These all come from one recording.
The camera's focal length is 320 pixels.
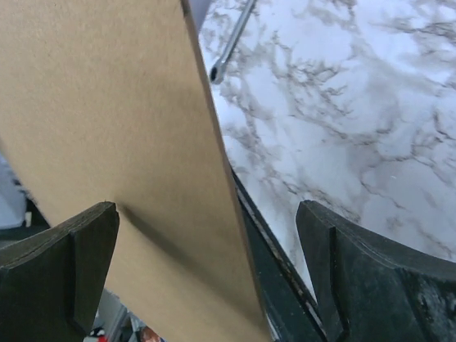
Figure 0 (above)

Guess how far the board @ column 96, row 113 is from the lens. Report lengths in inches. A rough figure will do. 5 inches.
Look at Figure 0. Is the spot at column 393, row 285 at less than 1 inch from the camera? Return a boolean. False
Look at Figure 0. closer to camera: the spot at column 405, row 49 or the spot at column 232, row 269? The spot at column 232, row 269.
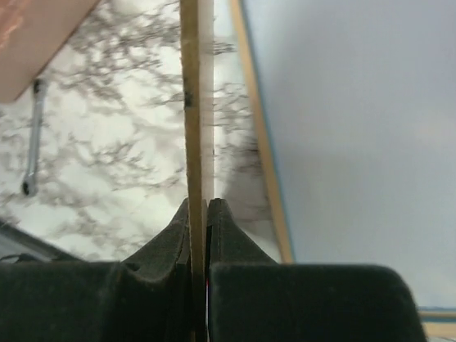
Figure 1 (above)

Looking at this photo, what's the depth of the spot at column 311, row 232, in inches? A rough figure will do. 15 inches.
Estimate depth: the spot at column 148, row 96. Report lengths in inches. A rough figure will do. 19 inches.
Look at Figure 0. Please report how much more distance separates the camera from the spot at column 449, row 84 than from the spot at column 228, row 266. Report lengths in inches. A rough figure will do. 7 inches.
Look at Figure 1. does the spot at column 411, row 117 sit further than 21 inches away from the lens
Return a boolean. False
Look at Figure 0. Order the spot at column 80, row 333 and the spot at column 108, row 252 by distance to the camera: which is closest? The spot at column 80, row 333.
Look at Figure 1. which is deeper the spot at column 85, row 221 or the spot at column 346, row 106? The spot at column 85, row 221.
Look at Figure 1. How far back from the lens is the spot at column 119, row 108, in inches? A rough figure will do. 20 inches.
